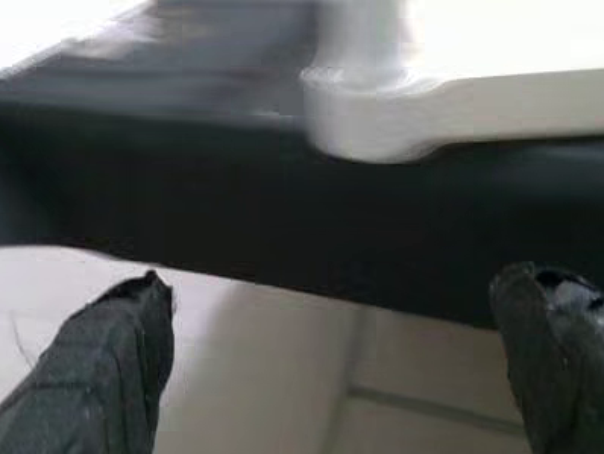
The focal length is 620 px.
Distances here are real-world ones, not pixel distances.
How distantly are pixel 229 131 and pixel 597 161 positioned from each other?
181mm

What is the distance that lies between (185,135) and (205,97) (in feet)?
0.11

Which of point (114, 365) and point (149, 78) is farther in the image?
point (149, 78)

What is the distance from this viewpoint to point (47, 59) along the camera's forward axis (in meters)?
0.46

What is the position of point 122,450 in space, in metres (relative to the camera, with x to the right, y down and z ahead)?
(-0.022, 0.028, 0.076)

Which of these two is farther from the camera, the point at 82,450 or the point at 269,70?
the point at 269,70

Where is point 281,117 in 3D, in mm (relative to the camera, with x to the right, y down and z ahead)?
(-11, -58, 331)

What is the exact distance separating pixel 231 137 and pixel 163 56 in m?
0.14

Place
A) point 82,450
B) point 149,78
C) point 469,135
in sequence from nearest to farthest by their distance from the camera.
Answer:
1. point 82,450
2. point 469,135
3. point 149,78

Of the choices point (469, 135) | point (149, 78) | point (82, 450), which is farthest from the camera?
point (149, 78)

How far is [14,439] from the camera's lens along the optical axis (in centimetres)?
6.3

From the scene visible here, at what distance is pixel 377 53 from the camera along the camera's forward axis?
28.5 centimetres

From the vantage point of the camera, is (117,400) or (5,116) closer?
(117,400)

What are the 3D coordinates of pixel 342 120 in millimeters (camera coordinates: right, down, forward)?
(19, -50, 297)

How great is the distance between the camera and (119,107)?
1.206ft

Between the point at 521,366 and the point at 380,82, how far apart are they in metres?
0.22

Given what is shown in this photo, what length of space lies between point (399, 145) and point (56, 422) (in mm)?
252

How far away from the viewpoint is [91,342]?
0.256ft

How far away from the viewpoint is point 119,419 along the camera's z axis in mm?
76

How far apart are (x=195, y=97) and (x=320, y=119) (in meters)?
0.10

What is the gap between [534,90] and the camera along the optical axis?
284 millimetres

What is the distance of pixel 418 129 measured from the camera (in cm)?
29.4

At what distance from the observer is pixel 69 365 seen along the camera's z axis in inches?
2.89
